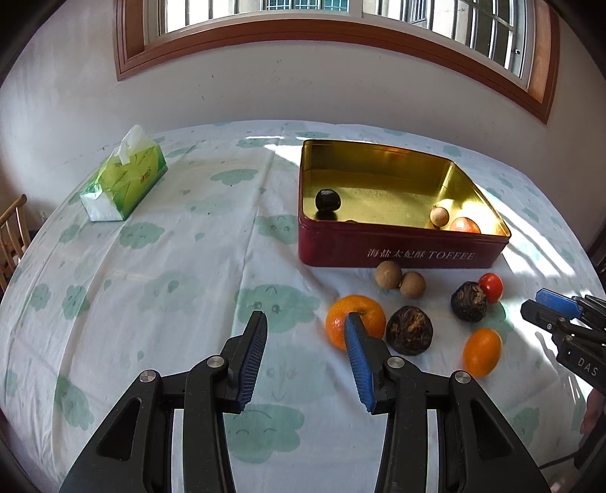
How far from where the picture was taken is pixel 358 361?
87 millimetres

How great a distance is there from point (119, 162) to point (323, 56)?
540 millimetres

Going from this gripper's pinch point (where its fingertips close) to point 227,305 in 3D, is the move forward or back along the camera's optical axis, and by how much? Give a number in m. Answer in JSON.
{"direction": "forward", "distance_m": 0.049}

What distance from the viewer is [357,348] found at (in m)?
0.090

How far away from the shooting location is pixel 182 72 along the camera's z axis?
1.498ft

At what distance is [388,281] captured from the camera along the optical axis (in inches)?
7.13

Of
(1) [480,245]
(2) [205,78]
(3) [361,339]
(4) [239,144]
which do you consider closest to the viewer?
(3) [361,339]

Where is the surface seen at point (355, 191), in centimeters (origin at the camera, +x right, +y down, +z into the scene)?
(6.6, -8.5, 29.0)

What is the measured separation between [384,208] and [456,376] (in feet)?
0.772

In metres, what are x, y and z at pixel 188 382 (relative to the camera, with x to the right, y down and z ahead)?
(-0.038, 0.042, 0.062)

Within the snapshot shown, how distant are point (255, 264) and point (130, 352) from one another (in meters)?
0.141

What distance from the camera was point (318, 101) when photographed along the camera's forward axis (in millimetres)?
541

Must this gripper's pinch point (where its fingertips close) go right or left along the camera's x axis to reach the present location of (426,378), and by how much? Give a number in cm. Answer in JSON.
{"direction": "right", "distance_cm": 4.5}

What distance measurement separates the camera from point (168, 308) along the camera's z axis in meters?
0.174

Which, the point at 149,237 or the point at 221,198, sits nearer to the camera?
the point at 149,237

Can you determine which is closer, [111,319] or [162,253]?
[111,319]

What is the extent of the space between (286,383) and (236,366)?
83 mm

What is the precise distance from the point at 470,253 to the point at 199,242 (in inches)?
11.01

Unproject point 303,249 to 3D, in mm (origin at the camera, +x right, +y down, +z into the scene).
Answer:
(-1, -6, 198)

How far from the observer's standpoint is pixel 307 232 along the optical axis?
18.2 cm

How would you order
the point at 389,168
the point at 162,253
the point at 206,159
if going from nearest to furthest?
the point at 162,253 < the point at 389,168 < the point at 206,159

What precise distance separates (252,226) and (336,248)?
9.7 centimetres

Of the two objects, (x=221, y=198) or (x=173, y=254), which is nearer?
(x=173, y=254)

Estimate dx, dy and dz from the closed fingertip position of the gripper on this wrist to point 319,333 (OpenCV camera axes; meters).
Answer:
(0.011, 0.022, 0.037)

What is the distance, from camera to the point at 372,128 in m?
0.465

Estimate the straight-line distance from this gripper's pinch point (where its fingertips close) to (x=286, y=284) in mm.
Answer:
67

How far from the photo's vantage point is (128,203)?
24.5 centimetres
